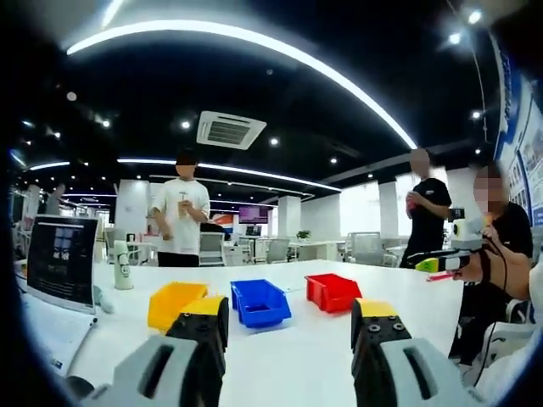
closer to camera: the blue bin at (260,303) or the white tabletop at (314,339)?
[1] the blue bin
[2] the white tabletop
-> 2
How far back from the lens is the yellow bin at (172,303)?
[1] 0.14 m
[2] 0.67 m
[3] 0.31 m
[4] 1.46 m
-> 3
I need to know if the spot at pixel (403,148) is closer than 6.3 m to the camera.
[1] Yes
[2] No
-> 1
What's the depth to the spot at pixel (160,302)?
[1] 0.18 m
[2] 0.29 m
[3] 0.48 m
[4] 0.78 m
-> 2
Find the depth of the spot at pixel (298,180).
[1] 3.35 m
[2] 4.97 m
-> 2
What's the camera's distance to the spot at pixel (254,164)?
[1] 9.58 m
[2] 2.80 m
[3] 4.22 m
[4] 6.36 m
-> 3
